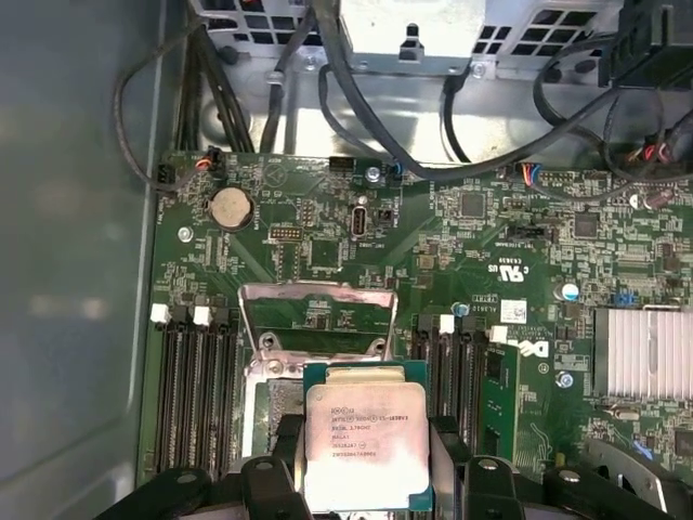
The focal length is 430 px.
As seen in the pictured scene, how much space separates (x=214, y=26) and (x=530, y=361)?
9.19 inches

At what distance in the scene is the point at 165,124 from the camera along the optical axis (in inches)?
8.98

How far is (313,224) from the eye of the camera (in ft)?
0.721

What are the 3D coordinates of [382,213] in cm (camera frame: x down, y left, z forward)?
(-2.5, -1.9, 21.2)

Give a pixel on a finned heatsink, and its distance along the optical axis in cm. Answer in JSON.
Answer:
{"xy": [649, 351], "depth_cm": 20.6}

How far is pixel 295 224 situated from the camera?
220 millimetres

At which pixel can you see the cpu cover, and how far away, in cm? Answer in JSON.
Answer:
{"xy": [315, 294], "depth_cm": 21.7}

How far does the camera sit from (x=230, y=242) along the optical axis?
0.220m

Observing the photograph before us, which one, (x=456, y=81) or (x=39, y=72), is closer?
(x=39, y=72)

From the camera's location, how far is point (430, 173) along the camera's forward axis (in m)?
0.205

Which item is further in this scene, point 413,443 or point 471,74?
point 471,74

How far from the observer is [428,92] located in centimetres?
23.7

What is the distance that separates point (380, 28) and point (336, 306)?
125 mm

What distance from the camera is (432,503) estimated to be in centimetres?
15.1

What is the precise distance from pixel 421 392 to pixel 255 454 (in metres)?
0.103

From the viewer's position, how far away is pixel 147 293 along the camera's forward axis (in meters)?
0.218

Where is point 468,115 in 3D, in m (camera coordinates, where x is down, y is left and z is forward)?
(-0.082, -0.068, 0.236)

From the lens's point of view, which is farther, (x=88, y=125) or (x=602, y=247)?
(x=602, y=247)
